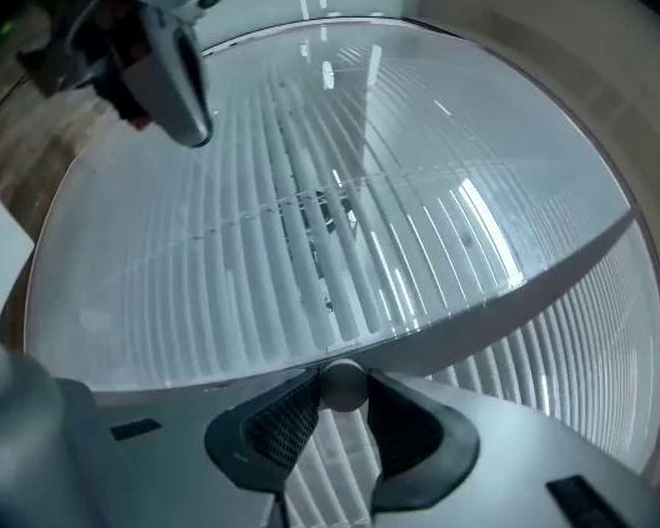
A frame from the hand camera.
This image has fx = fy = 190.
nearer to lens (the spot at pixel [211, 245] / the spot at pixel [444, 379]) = spot at pixel [444, 379]
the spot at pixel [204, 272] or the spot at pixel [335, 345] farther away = spot at pixel [204, 272]
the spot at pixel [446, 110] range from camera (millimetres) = 235
